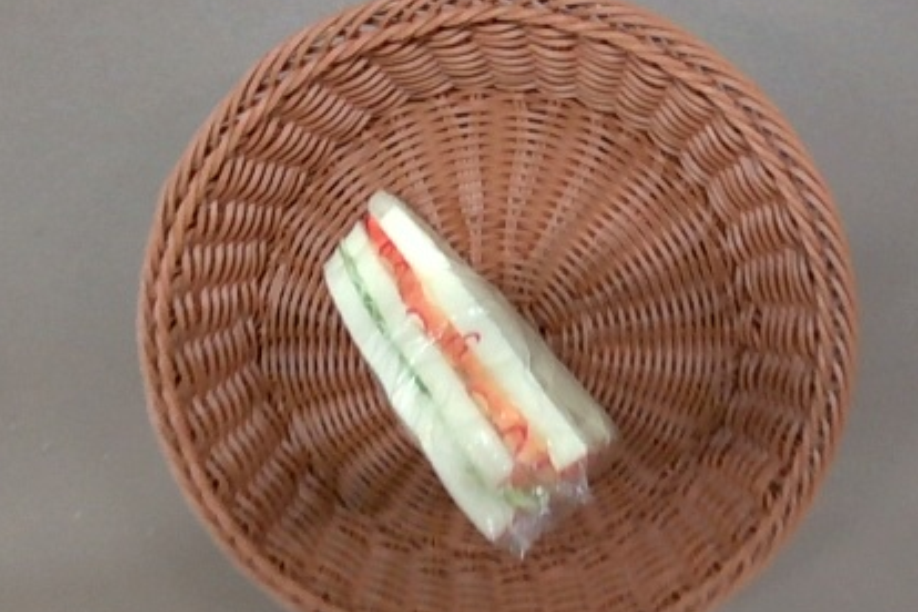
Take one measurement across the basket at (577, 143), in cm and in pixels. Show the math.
True size: about 28.5 cm
Edges: (140, 325), (852, 325)
Size in the image = 852 - 140 = 712 px
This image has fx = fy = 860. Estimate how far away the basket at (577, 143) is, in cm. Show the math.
Distance = focal length * true size / size in the image = 860 * 28.5 / 712 = 34.4 cm
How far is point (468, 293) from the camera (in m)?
0.32
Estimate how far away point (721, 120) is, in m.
0.33
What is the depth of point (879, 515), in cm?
42.8
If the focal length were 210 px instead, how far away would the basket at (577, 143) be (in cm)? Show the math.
Distance = focal length * true size / size in the image = 210 * 28.5 / 712 = 8.4 cm
